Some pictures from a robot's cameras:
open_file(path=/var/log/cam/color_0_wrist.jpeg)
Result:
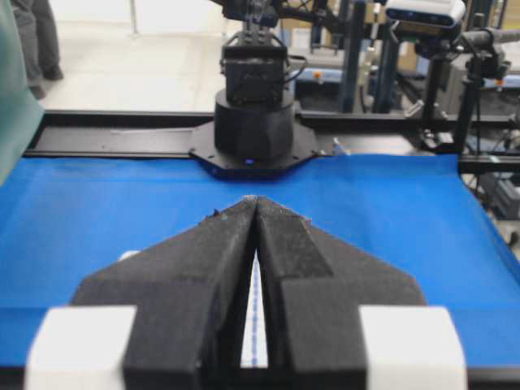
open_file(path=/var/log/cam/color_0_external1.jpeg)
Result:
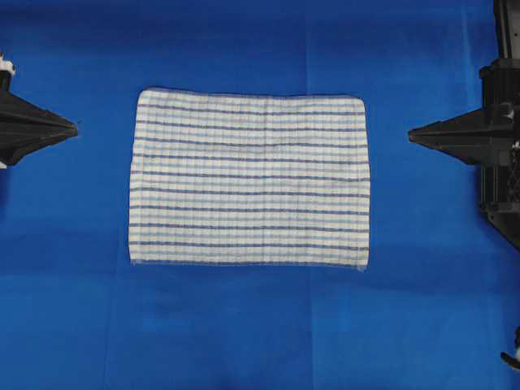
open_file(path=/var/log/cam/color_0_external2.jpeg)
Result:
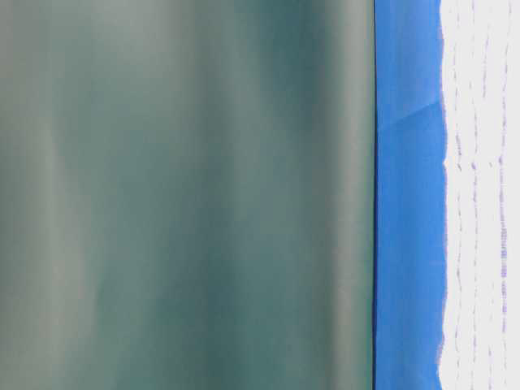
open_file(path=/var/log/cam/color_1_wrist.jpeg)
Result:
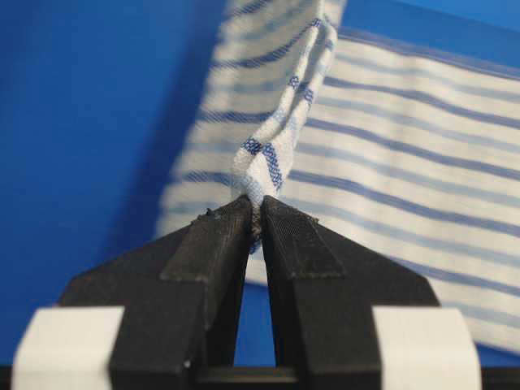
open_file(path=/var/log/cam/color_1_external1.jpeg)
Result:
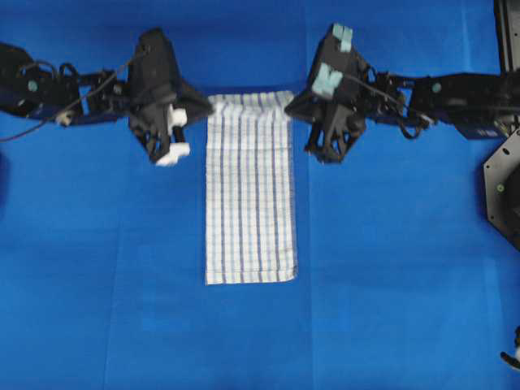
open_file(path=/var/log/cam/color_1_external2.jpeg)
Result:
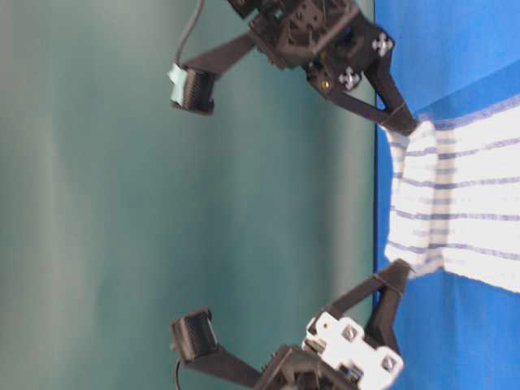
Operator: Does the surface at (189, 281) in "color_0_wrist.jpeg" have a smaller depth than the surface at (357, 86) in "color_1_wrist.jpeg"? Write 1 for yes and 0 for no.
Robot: 1
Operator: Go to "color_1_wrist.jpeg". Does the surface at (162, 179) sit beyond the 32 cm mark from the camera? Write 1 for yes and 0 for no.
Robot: 0
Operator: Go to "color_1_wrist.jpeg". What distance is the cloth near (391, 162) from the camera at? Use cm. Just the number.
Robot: 23.6
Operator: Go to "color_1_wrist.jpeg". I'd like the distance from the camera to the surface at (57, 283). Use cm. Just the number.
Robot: 9.5
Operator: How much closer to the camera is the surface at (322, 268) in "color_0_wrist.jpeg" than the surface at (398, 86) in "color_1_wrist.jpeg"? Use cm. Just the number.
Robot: 15.1
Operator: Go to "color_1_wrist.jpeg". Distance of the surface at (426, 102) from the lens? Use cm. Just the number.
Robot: 24.8
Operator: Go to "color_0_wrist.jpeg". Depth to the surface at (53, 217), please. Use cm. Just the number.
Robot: 67.9
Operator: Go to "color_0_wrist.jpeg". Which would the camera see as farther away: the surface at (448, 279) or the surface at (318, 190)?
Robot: surface at (318, 190)
